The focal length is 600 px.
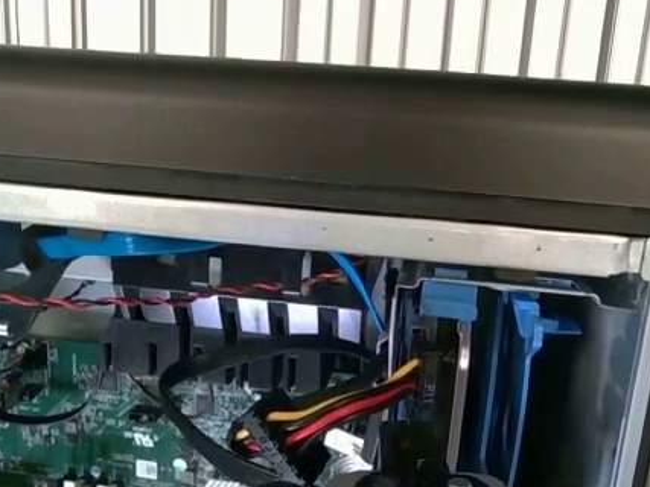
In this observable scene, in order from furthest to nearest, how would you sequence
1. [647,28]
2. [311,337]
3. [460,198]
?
[647,28], [311,337], [460,198]

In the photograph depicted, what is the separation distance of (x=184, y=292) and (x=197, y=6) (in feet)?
0.566

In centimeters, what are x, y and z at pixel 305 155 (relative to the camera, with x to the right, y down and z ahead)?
(-0.5, -2.2, 15.6)

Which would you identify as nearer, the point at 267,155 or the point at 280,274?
the point at 267,155

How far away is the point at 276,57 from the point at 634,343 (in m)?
0.238

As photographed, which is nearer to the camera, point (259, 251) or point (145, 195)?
point (145, 195)

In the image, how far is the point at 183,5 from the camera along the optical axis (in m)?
0.332

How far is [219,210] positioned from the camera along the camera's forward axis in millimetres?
164

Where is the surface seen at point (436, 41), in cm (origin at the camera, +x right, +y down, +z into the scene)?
(5.8, -10.4, 31.2)

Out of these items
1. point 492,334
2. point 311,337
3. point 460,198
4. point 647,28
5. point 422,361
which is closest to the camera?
point 460,198

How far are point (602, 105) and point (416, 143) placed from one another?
47 millimetres

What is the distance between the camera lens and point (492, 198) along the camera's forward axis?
15.1 centimetres

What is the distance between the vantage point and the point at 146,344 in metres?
0.259

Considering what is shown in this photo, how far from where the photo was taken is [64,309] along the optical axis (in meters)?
0.359

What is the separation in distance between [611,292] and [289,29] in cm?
22.7

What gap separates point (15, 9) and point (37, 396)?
22.0 centimetres

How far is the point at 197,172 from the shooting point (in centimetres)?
16.3

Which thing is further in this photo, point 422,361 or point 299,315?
point 299,315

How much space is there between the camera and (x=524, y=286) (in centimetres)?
16.5

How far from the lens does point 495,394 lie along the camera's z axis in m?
0.213

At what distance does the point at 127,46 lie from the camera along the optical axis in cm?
34.1

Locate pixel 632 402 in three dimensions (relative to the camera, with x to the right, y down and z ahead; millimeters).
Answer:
(84, 43, 155)

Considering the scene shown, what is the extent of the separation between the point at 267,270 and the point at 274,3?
0.167m
